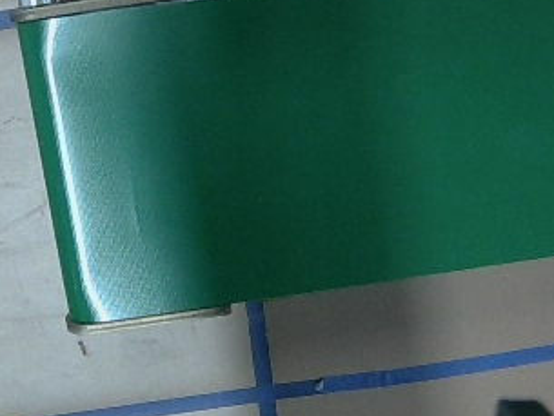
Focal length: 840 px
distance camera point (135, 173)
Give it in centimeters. Its depth is about 39.2 cm.
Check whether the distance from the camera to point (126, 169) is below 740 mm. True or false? true
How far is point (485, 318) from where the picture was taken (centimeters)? Roughly 51.7 cm.
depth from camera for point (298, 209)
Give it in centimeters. Depth: 40.7 cm.
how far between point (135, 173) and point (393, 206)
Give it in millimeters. That's roughly 123 mm.
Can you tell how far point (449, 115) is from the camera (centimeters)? The depth is 40.5 cm.
